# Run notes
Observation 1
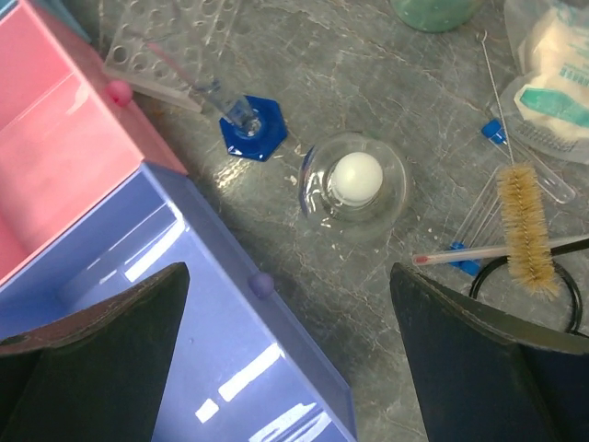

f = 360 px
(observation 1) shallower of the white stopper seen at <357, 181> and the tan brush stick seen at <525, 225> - the white stopper
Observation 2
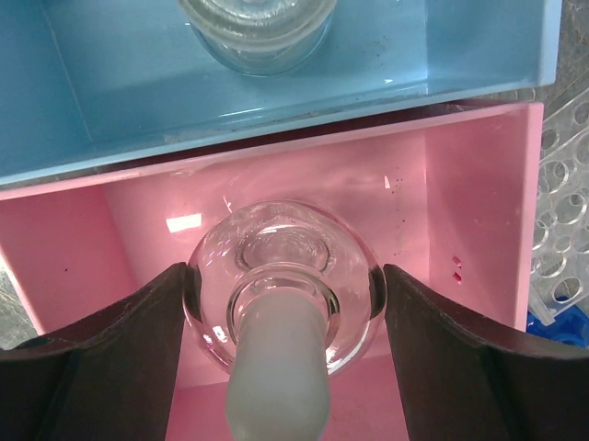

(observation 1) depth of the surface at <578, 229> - 10.7 inches
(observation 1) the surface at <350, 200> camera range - 7.9 inches
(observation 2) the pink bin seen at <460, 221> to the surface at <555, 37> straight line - 3.0 inches
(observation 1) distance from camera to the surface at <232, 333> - 11.8 inches
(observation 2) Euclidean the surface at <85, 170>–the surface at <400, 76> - 5.2 inches
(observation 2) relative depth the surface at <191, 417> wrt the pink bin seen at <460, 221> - 1.8 inches
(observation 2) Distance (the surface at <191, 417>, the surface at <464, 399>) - 6.7 inches
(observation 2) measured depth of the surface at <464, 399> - 2.9 inches
